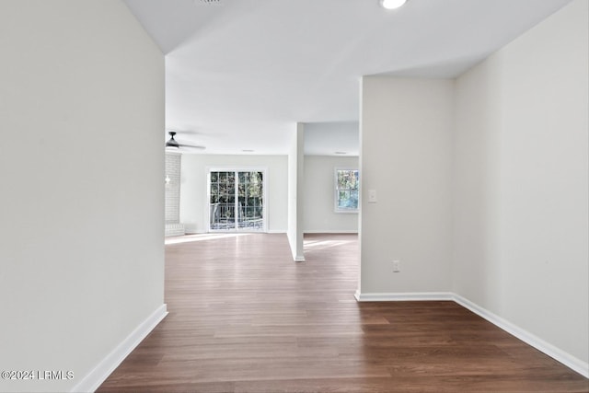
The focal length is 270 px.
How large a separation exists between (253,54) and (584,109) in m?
2.39

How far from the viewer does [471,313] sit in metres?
2.50

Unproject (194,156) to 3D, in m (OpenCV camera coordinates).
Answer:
(-3.04, -1.21, 8.09)

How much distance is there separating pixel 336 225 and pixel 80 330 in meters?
7.59

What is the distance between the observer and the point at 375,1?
170 cm

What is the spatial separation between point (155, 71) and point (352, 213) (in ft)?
23.5

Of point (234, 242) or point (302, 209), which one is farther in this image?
point (234, 242)

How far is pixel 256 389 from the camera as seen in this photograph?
1498 millimetres

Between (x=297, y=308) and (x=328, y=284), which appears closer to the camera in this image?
(x=297, y=308)

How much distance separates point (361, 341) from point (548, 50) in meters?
2.48

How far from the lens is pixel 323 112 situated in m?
4.03

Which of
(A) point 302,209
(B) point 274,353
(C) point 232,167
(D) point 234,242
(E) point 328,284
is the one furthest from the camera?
(C) point 232,167

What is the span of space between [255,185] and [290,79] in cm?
562

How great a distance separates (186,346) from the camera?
1930mm

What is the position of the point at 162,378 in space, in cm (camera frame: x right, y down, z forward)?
(-79, 109, 158)

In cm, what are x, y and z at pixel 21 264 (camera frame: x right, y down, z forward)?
(-109, 27, 106)

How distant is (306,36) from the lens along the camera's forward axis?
2.08 m

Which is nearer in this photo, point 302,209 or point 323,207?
point 302,209

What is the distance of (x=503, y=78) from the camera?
7.32 feet

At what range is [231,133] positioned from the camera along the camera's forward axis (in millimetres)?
5414

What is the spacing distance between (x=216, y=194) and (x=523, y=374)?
7.64 meters

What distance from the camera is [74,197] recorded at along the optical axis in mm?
1338

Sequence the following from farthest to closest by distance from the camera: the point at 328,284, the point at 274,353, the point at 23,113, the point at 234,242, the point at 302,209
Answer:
1. the point at 234,242
2. the point at 302,209
3. the point at 328,284
4. the point at 274,353
5. the point at 23,113
